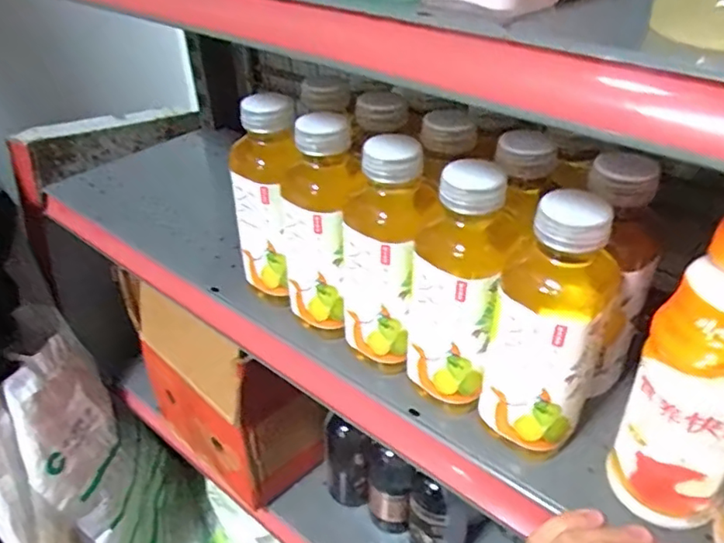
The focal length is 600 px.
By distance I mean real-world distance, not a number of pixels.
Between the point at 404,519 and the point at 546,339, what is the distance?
41.7 centimetres

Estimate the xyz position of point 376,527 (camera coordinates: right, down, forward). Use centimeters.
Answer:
(1.8, 31.2, 72.7)

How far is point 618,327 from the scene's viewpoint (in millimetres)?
399

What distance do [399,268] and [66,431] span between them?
622mm

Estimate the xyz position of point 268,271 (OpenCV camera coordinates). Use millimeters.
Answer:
(-81, 0, 524)

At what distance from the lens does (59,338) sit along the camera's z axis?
0.82 metres

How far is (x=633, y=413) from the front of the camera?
0.35m

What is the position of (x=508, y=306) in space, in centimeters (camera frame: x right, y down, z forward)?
(8.7, 2.1, 35.5)

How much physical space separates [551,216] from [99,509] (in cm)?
79.6

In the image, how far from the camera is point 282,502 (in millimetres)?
757

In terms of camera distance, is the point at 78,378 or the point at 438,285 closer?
the point at 438,285

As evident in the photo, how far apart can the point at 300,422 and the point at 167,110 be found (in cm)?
58.0

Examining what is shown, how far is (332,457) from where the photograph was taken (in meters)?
0.73

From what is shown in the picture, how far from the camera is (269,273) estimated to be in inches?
20.69

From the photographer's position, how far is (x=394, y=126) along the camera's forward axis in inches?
18.49

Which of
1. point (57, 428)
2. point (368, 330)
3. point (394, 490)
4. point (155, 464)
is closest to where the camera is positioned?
point (368, 330)

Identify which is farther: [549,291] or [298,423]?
[298,423]

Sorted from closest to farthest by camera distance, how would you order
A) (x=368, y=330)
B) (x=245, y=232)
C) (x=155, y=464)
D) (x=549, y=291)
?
(x=549, y=291)
(x=368, y=330)
(x=245, y=232)
(x=155, y=464)

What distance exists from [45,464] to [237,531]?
0.34 meters

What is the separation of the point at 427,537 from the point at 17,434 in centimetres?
53.2

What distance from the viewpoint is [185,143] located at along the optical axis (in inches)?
34.73

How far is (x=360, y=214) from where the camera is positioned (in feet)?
1.47

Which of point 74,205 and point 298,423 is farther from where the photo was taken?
point 74,205
